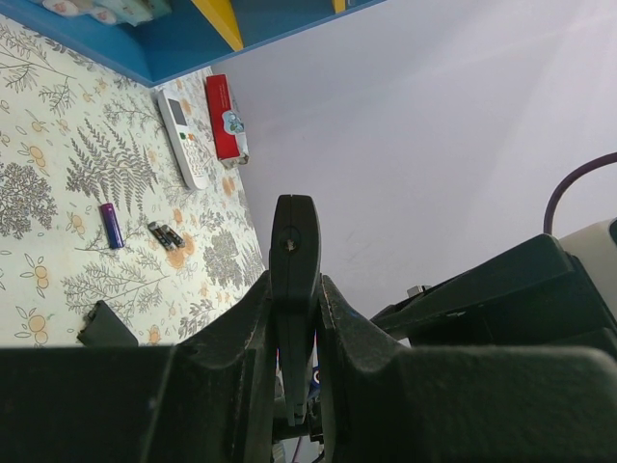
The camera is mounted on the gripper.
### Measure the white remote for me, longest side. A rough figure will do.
6 inches

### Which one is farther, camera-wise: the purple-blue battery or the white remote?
the white remote

